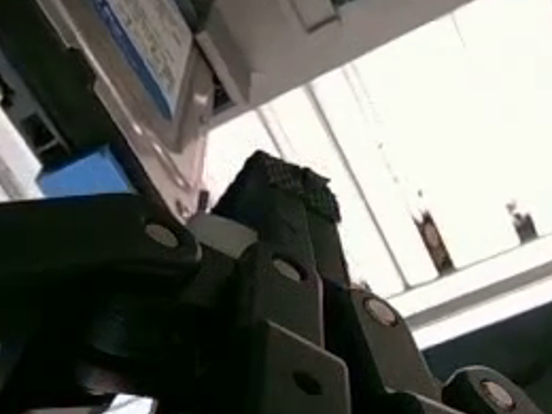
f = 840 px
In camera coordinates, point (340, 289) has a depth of 0.135 m.
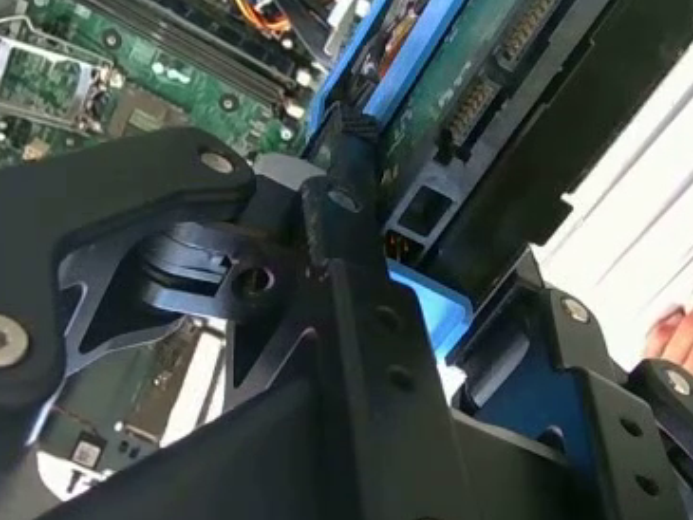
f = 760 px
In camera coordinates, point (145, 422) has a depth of 0.452 m.
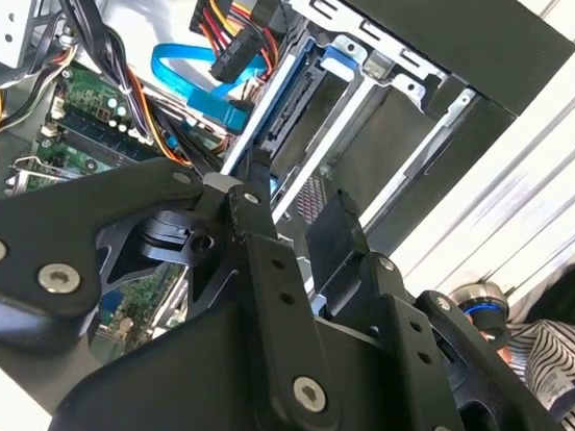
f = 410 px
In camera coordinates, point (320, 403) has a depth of 0.066 m.
